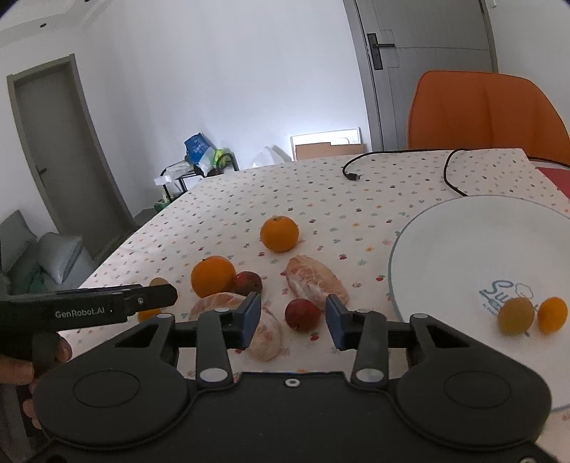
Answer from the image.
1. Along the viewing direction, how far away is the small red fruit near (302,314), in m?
0.181 m
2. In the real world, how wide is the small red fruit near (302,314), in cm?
2.7 cm
